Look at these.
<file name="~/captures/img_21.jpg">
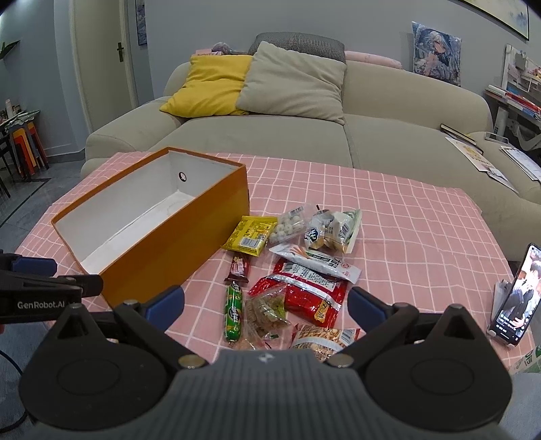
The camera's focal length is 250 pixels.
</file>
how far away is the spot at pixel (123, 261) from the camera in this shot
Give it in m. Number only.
0.25
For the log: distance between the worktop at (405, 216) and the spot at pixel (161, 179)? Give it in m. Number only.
0.52
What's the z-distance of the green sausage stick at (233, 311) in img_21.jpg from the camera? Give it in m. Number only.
0.30
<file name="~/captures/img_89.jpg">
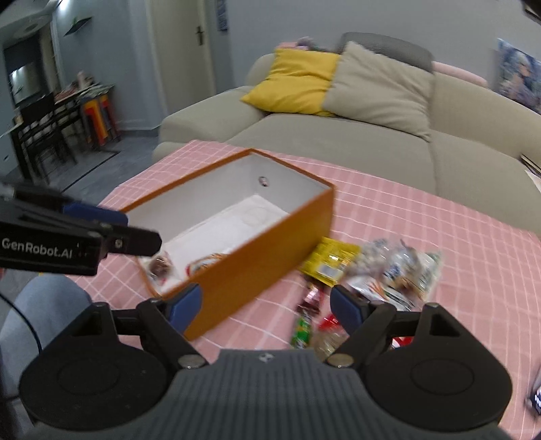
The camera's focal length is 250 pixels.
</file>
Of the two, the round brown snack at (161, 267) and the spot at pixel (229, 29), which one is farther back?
spot at pixel (229, 29)
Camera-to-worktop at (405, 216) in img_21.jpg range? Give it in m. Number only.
0.47
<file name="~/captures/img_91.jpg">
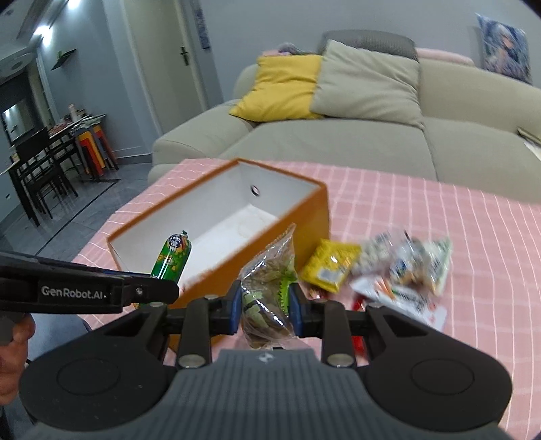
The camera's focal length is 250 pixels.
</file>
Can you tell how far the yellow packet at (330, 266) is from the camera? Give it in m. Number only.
0.34
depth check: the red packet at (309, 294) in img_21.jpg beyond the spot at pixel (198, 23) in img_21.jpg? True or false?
False
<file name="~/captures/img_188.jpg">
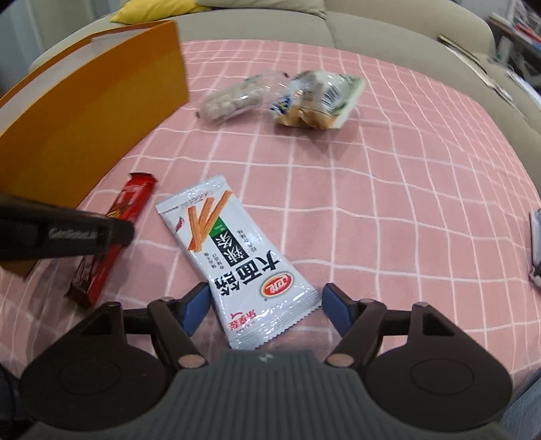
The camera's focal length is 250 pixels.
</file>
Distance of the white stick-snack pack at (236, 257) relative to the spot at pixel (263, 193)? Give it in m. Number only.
0.07
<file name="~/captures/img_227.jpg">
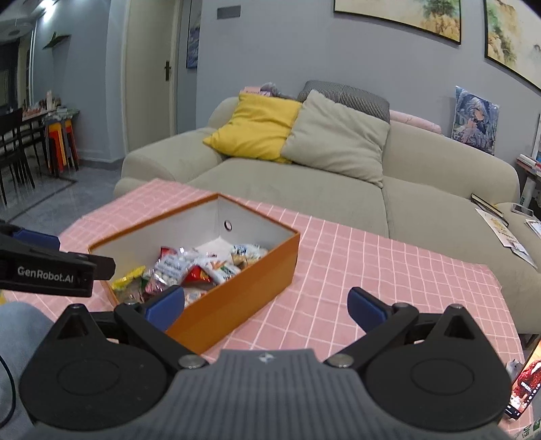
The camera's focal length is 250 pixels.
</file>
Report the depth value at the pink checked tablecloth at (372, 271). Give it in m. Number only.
0.50
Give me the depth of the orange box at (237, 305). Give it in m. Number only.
0.34
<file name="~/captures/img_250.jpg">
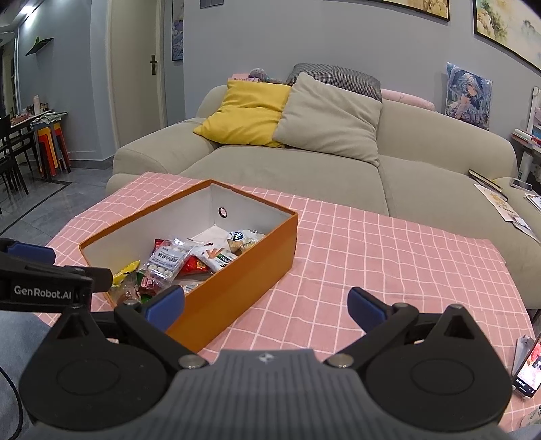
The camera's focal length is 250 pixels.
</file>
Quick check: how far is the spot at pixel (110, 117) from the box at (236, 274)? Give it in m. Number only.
2.35
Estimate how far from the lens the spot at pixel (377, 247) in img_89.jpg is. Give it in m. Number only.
0.37
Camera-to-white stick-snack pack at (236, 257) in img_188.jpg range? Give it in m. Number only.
0.16
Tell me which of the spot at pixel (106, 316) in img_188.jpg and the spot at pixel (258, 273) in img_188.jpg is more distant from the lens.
spot at pixel (258, 273) in img_188.jpg
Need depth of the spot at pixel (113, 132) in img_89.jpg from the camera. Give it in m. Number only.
2.13
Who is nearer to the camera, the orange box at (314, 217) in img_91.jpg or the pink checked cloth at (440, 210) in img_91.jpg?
orange box
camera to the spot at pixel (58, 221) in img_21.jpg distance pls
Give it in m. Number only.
0.32
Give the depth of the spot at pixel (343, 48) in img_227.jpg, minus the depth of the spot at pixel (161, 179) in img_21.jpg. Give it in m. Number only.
0.60
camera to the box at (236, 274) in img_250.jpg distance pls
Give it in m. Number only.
0.31
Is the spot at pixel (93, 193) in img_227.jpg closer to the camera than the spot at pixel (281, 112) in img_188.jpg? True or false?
False
